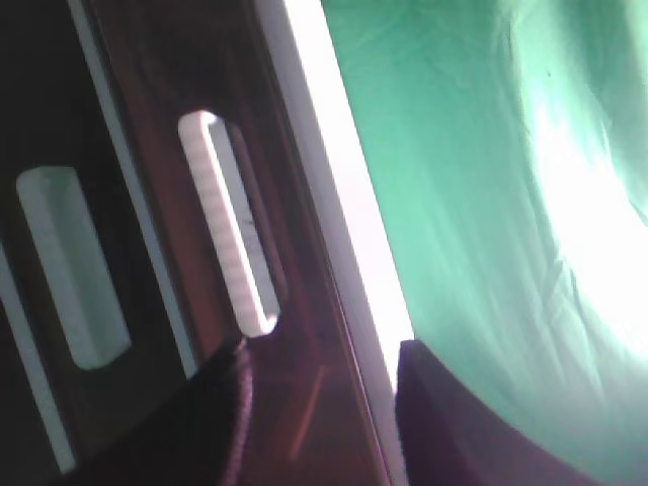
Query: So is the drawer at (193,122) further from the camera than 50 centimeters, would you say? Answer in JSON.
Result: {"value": false}
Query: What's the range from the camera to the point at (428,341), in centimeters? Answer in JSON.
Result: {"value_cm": 47.0}
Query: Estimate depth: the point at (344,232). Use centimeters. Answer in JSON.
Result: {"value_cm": 24.2}
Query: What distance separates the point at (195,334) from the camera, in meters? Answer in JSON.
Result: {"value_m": 0.267}
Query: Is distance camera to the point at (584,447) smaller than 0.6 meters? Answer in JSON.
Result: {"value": true}
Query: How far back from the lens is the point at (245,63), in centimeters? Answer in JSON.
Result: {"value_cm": 24.8}
